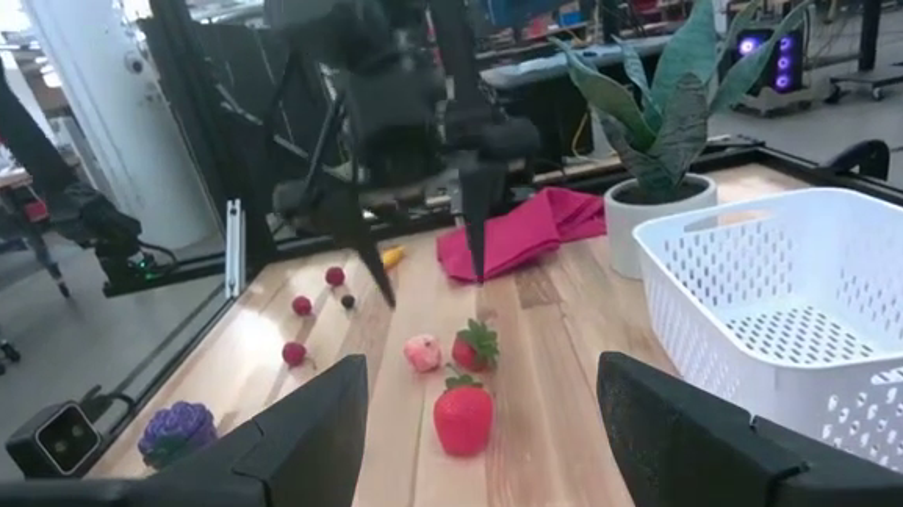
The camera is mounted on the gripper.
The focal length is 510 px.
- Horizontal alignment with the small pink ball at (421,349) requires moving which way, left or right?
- left
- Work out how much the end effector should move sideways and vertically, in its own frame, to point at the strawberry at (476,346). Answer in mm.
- Move 21 millimeters right and 130 millimeters down.
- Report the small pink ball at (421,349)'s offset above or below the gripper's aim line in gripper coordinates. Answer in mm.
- The gripper should go 140 millimeters down.
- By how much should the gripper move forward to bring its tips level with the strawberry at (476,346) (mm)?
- Around 260 millimeters forward.
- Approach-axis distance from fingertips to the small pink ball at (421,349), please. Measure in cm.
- 27.4 centimeters in the pointing direction.
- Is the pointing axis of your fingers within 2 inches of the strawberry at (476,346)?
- No
